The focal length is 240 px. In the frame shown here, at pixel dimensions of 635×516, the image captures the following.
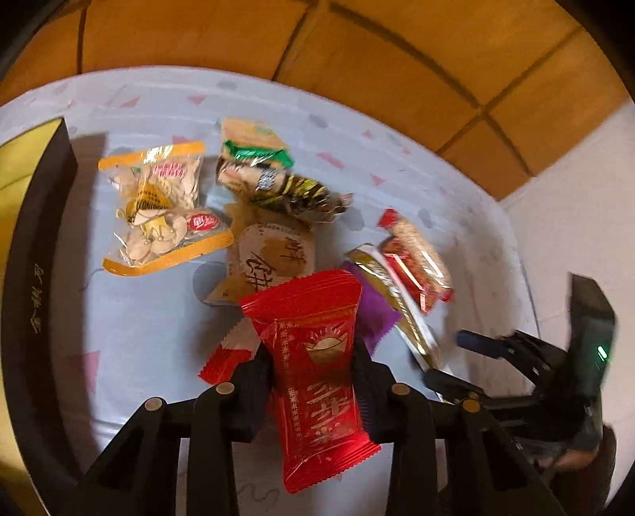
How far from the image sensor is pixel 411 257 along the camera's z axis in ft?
0.760

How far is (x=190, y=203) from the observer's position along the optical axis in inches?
5.51

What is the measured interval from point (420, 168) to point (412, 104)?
0.139 m

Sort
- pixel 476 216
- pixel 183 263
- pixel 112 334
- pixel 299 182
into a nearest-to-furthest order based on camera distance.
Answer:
1. pixel 112 334
2. pixel 183 263
3. pixel 299 182
4. pixel 476 216

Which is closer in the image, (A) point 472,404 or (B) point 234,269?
(A) point 472,404

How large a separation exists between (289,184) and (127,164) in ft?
0.381

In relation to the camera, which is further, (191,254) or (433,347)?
(433,347)

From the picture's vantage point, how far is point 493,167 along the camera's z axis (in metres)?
0.483

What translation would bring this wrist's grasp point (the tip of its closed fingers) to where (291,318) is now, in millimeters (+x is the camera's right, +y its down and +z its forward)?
(-9, -17, -30)

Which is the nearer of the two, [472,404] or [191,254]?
[472,404]

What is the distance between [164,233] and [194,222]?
0.061 ft

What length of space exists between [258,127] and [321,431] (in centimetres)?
22.0

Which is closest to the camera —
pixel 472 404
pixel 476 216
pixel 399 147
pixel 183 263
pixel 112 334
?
pixel 472 404

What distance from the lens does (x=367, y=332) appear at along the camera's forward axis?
0.539 feet

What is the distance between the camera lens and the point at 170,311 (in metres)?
0.128

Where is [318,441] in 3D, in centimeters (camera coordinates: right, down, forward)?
(0.3, 7.9, 9.9)

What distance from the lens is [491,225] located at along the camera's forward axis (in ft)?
1.519

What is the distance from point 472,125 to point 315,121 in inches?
15.00

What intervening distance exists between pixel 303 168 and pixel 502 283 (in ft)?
1.421

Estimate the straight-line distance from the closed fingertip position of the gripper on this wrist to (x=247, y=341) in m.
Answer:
0.037

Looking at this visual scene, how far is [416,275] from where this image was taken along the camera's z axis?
0.223 metres

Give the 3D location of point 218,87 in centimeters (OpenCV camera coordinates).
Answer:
(-12.1, -24.4, 22.5)

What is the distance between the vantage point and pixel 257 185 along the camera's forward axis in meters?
0.153

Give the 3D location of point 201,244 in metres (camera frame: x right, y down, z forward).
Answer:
(-0.064, -0.019, 0.129)

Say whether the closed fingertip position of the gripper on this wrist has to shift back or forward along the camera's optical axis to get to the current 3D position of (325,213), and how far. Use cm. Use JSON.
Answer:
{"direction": "forward", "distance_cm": 4.8}

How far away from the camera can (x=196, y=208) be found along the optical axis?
0.132 meters

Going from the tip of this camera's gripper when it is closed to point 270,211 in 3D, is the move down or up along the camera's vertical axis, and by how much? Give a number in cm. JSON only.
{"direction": "up", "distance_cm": 8.1}
